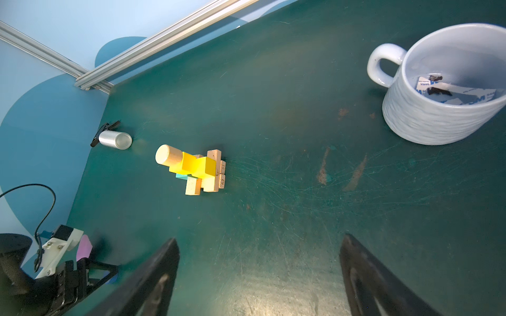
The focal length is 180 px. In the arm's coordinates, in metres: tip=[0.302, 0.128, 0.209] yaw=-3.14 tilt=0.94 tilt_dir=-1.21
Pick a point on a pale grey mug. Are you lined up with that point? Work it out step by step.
Pale grey mug: pixel (437, 109)
Spot straight below the gripper: (312, 230)
Error right in the picture ≈ 0.146 m
Error up in the picture ≈ 0.106 m
Picture right, in the arm's axes = (cos(yaw), sin(yaw)) = (cos(-3.14), sin(-3.14)) = (-1.000, -0.002)
Picture up, in the arm's axes = (-sin(yaw), cos(yaw)) = (0.002, -1.000)
Move = error right × picture right + error up × picture up = 0.146 × (-1.000, -0.002) + 0.106 × (0.002, -1.000) = (-0.146, -0.106) m
Goal = tip + move = (0.302, 0.128) + (-0.146, -0.106) = (0.156, 0.022) m
Length of the move = √((-0.146)² + (-0.106)²) = 0.180 m
Lined up (within 0.02 m)? 0.180 ≥ 0.02, so no
